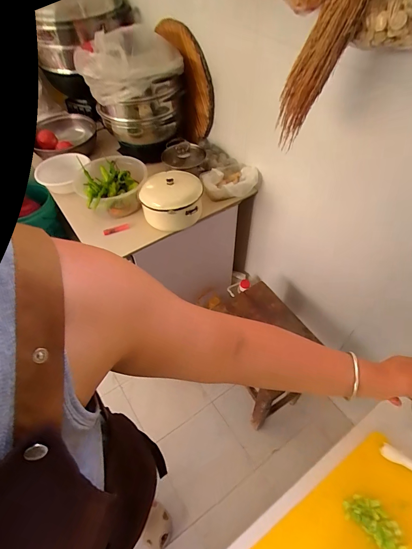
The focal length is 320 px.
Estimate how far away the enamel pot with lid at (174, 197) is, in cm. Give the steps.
Opposite edges: (138, 197), (202, 197)
Physical size: about 19.5 cm
Apparent size = 202 - 138 = 64 px
Distance = focal length * physical size / apparent size = 320 * 19.5 / 64 = 97.5 cm
